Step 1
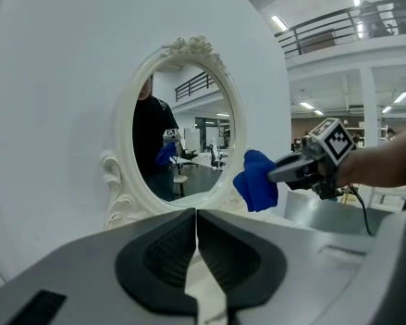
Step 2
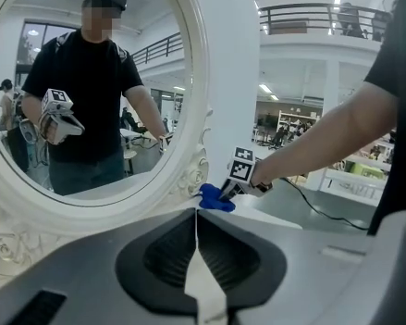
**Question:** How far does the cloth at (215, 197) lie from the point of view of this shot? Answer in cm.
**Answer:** Roughly 49 cm

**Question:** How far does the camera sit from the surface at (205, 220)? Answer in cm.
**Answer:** Roughly 10 cm

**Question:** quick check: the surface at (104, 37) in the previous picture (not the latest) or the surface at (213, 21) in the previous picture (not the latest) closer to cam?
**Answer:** The surface at (104, 37) in the previous picture (not the latest)

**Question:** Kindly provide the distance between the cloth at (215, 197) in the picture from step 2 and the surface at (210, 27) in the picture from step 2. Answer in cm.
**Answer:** Roughly 59 cm

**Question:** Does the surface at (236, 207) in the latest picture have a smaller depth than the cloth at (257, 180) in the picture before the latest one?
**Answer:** No

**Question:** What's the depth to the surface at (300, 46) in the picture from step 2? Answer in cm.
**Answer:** Roughly 179 cm

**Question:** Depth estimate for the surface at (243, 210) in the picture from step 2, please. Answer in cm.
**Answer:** Roughly 63 cm

